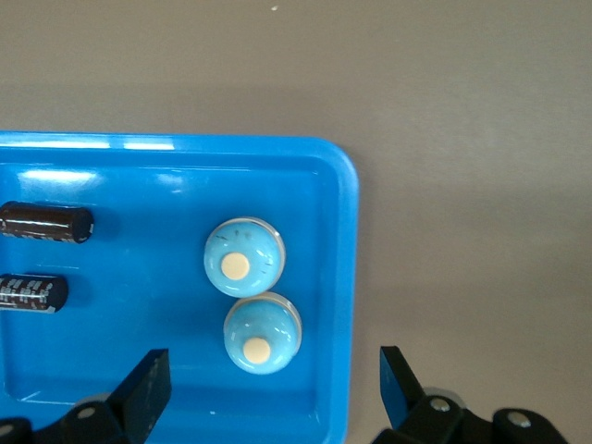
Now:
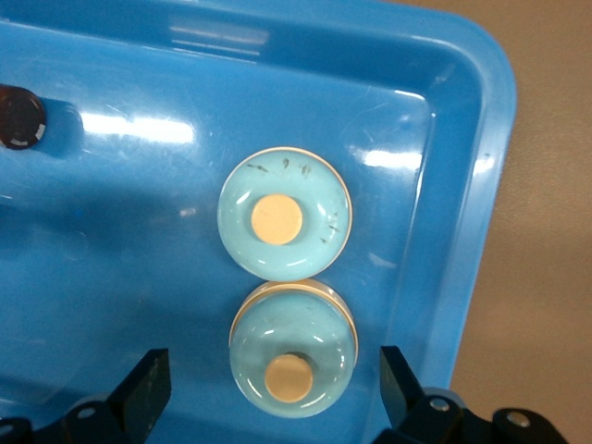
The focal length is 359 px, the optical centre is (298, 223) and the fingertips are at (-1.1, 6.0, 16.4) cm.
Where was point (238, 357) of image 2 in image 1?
[228, 341]
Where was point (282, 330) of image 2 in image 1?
[250, 324]
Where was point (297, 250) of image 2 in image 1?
[250, 279]
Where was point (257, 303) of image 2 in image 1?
[236, 310]
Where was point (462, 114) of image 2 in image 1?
[332, 188]
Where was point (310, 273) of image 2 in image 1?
[261, 290]
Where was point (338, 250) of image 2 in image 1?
[276, 274]
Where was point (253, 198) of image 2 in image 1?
[221, 255]
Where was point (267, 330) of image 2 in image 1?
[242, 325]
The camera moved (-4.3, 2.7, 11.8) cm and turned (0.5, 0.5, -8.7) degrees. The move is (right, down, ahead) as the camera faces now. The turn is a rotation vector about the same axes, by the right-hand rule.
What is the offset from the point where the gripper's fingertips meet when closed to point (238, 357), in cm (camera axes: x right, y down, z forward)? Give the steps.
In image 1: (228, 341)
Lens distortion: small
Without the rotation = (228, 341) rotated by (-0.5, -0.5, 8.7) degrees = (207, 332)
Disparity in x = 207 - 238 = -31 px
Pixels from centre = 207 - 298 = -91 px
Depth = (focal length * move right - pixels from centre * move ahead) / disparity = (359 * (-4.3) - (-91) * 11.8) / (-31) = (-1543.7 - (-1073.8)) / (-31) = -469.9 / (-31) = 15.2 cm
Right of the camera = (x - centre x) * depth / focal length = (238 - 298) * 15.2 / 359 = -2.5 cm
Down from the camera = (y - centre y) * depth / focal length = (357 - 223) * 15.2 / 359 = 5.7 cm
Offset = (right, down, depth) - fingertips = (-2.5, 5.7, 15.2) - (-1.1, 6.0, 16.4) = (-1.4, -0.3, -1.2) cm
Between the fingers? yes
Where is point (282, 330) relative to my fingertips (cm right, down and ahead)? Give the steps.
In image 1: (250, 324)
Lens distortion: small
Without the rotation = (250, 324) rotated by (-0.5, -0.5, 8.7) degrees = (232, 319)
Disparity in x = 232 - 282 = -50 px
Pixels from centre = 232 - 298 = -66 px
Depth = (focal length * move right - pixels from centre * move ahead) / disparity = (359 * (-4.3) - (-66) * 11.8) / (-50) = (-1543.7 - (-778.8)) / (-50) = -764.9 / (-50) = 15.3 cm
Right of the camera = (x - centre x) * depth / focal length = (282 - 298) * 15.3 / 359 = -0.7 cm
Down from the camera = (y - centre y) * depth / focal length = (330 - 223) * 15.3 / 359 = 4.6 cm
Offset = (right, down, depth) - fingertips = (-0.7, 4.6, 15.3) - (-1.1, 6.0, 16.4) = (0.4, -1.4, -1.1) cm
Between the fingers? maybe
